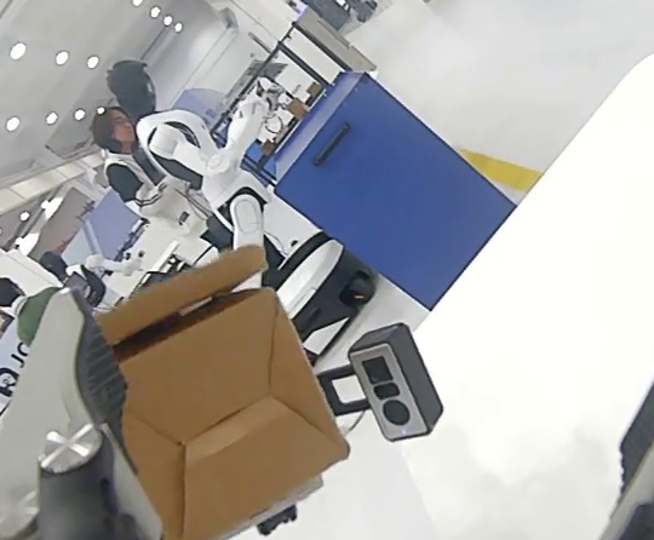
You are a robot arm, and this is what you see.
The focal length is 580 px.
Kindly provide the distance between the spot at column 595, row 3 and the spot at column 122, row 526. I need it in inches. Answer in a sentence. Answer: Measured in 3D, the distance from the spot at column 595, row 3 to the spot at column 122, row 526 is 129.5 inches.
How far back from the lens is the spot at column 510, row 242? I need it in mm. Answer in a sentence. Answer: The range from the camera to the spot at column 510, row 242 is 730 millimetres.
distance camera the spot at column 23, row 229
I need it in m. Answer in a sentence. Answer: In this image, the depth of the spot at column 23, row 229 is roughly 6.315 metres.
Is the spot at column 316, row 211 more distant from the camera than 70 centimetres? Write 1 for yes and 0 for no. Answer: 1
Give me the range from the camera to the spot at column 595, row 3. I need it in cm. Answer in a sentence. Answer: The range from the camera to the spot at column 595, row 3 is 274.0 centimetres.
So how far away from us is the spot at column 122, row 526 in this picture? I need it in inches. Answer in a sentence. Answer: From where the picture was taken, the spot at column 122, row 526 is about 3.1 inches away.
